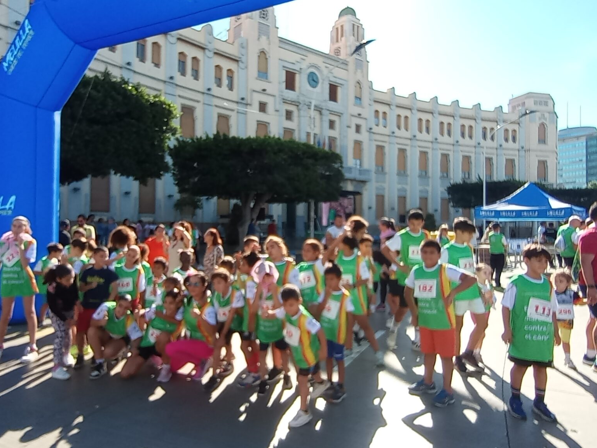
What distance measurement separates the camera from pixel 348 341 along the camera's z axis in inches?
219

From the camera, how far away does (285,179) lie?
24508 millimetres

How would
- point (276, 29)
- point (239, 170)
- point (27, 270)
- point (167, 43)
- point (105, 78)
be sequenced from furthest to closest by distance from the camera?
point (276, 29) → point (167, 43) → point (239, 170) → point (105, 78) → point (27, 270)

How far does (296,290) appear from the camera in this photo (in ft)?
14.7

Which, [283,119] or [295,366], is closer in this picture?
[295,366]

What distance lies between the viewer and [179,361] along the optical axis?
5.38 m

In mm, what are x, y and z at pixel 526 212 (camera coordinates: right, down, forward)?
(6177, -302, 15081)

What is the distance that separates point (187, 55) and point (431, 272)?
91.1 ft

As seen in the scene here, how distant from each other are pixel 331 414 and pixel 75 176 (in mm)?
13893

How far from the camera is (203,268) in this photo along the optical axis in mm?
8509

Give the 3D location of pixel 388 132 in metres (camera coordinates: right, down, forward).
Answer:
(7.42, -7.64, 45.35)

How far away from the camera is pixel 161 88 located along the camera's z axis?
1109 inches

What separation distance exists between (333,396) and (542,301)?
76.0 inches

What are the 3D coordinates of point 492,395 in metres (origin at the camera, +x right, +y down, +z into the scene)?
(1.79, 1.60, 5.14)

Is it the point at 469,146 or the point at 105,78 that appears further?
the point at 469,146

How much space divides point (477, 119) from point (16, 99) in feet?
162

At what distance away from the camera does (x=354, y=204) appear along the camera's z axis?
1650 inches

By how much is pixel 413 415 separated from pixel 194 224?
26.4 metres

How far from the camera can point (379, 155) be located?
4477cm

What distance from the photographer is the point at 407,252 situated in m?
6.95

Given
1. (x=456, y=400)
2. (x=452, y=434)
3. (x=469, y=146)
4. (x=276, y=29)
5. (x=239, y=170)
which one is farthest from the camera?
(x=469, y=146)

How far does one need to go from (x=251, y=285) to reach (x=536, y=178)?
54074 millimetres

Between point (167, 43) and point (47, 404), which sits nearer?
point (47, 404)
